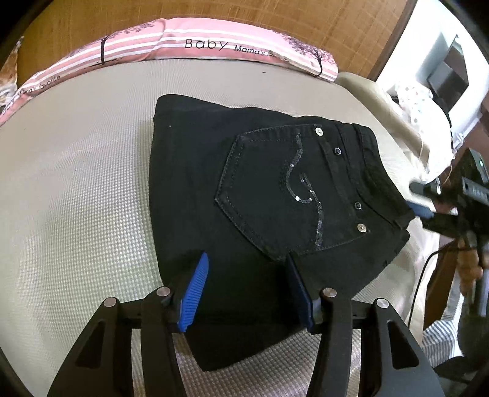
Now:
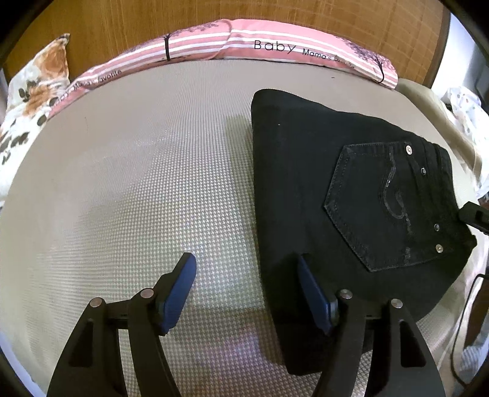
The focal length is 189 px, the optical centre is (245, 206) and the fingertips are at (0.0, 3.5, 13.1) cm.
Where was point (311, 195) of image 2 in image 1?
[203, 189]
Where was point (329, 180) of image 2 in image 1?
[220, 171]
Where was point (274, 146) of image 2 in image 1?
[169, 150]
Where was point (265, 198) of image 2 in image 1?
[157, 201]
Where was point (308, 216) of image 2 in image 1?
[199, 211]
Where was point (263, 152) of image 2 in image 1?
[156, 156]
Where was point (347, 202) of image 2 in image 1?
[242, 191]
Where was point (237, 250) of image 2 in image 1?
[140, 251]
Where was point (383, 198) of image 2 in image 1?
[286, 184]
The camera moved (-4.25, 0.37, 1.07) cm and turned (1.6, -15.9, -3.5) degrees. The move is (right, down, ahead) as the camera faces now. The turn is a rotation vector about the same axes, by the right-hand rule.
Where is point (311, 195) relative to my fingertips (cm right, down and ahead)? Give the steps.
Match in image 1: (203, 189)
Lens distortion: too large to triangulate
Depth by eye ≈ 14.5 cm
Right of the camera ≈ 5.3 cm
Down from the camera ≈ -0.9 cm
From the fingertips = (right, down, depth) - fingertips = (5.3, -0.9, 14.5) - (0.0, 3.5, 13.1) = (5.3, -4.4, 1.4) cm
Between the fingers? no
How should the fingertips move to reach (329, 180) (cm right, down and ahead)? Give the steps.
Match in image 1: (220, 171)
Lens distortion: too large to triangulate
Depth by eye ≈ 15.2 cm
Right of the camera ≈ 7.3 cm
Down from the camera ≈ -2.3 cm
From the fingertips = (right, down, depth) - fingertips = (7.3, -2.3, 15.2) - (0.0, 3.5, 13.1) = (7.3, -5.8, 2.1) cm
Between the fingers? no
